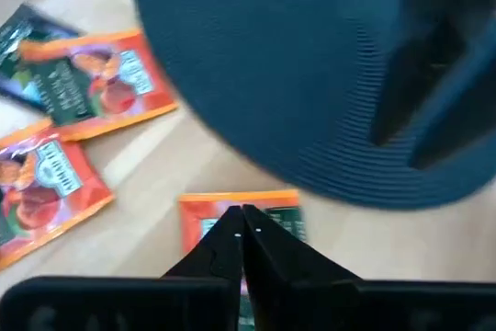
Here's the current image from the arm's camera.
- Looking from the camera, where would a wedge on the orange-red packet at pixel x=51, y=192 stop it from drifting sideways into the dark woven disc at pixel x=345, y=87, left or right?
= right
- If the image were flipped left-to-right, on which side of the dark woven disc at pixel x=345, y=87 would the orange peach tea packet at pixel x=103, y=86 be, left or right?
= right
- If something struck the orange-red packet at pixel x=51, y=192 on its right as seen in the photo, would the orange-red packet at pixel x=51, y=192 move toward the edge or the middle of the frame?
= the edge
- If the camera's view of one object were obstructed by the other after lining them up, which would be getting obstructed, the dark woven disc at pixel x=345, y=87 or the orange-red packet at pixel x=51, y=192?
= the dark woven disc
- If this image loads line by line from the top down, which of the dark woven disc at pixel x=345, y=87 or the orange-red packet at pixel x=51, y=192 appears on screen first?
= the dark woven disc
